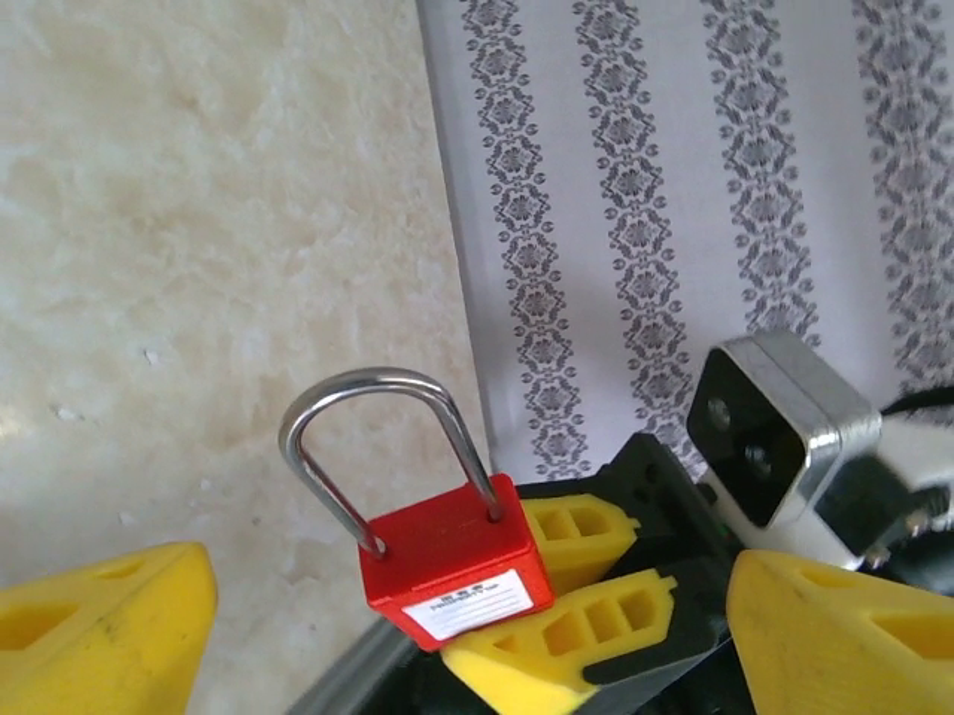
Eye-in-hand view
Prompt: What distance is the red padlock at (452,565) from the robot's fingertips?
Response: 4.6 centimetres

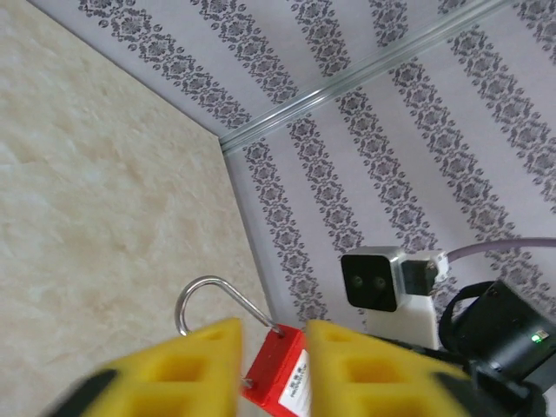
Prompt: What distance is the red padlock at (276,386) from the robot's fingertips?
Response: 8.0 centimetres

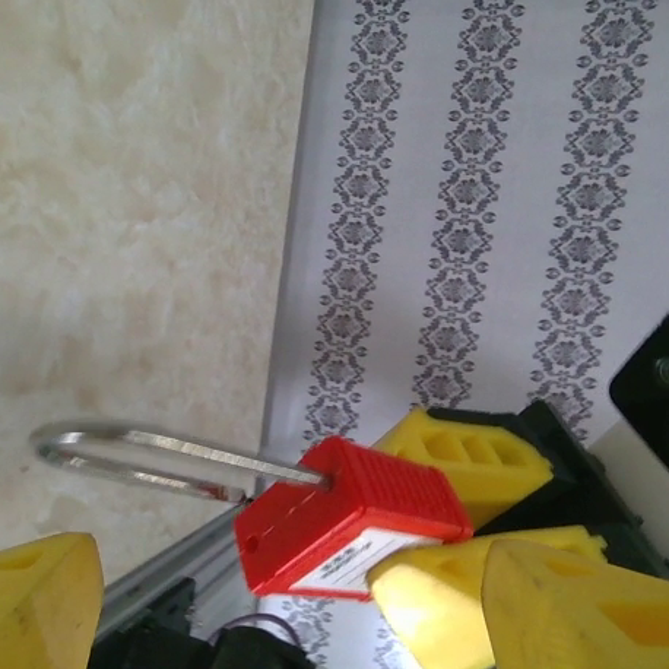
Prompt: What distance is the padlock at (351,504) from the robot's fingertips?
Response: 2.8 centimetres

